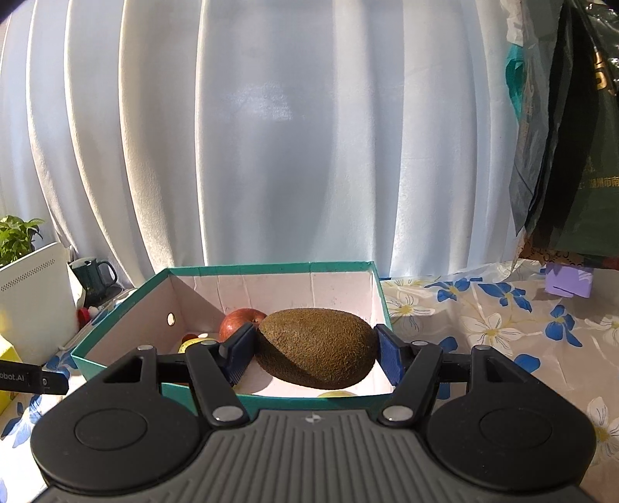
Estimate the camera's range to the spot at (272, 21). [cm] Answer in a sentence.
The spot at (272, 21) lies at roughly 34.2 centimetres from the camera.

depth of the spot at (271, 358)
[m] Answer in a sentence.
Seen from the camera, the spot at (271, 358) lies at a depth of 0.120 metres.

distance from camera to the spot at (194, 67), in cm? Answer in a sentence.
In this image, the depth of the spot at (194, 67) is roughly 36.9 centimetres.

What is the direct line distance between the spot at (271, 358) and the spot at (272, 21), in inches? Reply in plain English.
Straight-line distance, the spot at (271, 358) to the spot at (272, 21): 18.9 inches.

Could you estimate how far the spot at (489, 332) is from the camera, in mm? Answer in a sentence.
From the lens, the spot at (489, 332) is about 344 millimetres away.

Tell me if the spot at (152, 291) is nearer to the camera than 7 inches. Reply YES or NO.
NO

